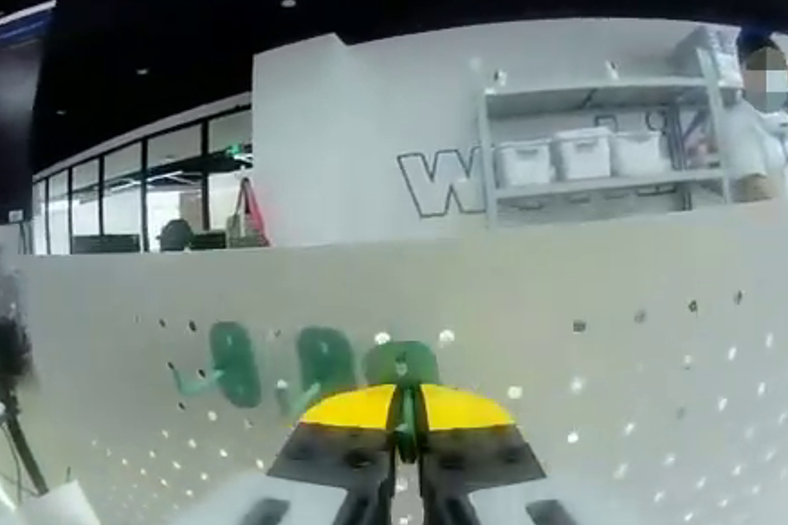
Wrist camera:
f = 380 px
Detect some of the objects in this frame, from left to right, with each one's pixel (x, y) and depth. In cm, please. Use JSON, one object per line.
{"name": "white storage bin", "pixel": [520, 163], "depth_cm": 194.8}
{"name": "white storage bin", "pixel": [579, 154], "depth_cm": 187.6}
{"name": "white storage bin", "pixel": [633, 154], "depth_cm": 184.6}
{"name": "metal shelving unit", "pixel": [671, 94], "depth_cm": 201.5}

